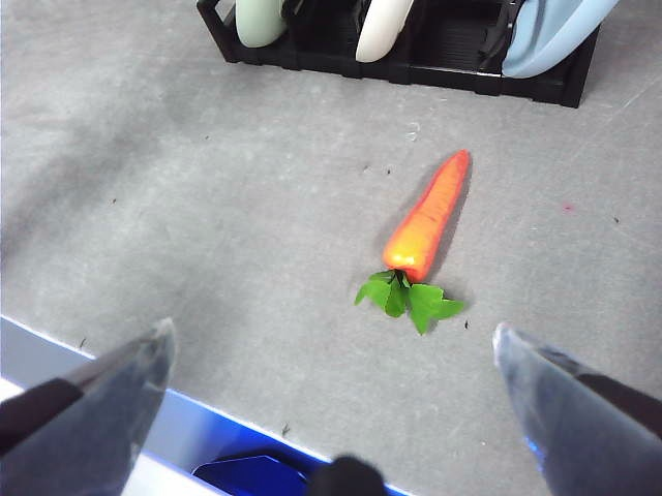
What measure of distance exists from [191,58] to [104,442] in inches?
22.94

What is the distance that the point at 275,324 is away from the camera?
1.314 ft

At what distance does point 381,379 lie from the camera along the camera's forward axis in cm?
36.2

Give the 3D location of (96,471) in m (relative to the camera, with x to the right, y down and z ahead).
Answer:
(-0.049, 0.046, 0.094)

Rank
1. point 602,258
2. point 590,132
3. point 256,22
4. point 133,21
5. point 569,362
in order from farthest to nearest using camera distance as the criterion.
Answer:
point 133,21 → point 256,22 → point 590,132 → point 602,258 → point 569,362

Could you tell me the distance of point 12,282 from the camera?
485mm

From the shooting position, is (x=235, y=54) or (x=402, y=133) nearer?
(x=402, y=133)

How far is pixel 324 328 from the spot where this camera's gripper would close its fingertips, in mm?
261

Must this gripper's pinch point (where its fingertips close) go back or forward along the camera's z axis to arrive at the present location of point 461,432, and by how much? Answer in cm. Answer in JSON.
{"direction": "forward", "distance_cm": 19.9}

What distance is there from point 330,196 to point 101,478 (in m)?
0.37

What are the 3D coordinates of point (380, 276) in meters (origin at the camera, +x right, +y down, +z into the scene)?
(0.033, 0.024, 0.371)

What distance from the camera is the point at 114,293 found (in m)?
0.45

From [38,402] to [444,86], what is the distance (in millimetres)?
468

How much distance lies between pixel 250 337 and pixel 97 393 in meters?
0.31

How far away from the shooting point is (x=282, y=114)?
511 millimetres

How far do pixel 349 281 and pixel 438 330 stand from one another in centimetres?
8.6

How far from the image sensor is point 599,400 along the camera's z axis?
0.09m

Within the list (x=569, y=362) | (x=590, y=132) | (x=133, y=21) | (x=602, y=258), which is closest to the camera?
(x=569, y=362)

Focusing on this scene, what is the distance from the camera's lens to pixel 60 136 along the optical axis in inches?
22.63

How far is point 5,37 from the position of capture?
2.338 feet

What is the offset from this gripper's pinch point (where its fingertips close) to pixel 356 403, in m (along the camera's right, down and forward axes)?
(0.013, 0.094, 0.224)

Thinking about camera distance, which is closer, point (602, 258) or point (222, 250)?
point (602, 258)

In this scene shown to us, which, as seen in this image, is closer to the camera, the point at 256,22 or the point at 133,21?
the point at 256,22

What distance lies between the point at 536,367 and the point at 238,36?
1.770 ft

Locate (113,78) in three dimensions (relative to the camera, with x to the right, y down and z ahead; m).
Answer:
(-0.292, -0.219, 0.606)

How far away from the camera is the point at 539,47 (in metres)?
0.38

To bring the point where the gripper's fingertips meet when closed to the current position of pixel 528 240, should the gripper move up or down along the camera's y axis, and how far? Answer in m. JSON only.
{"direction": "up", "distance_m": 0.031}
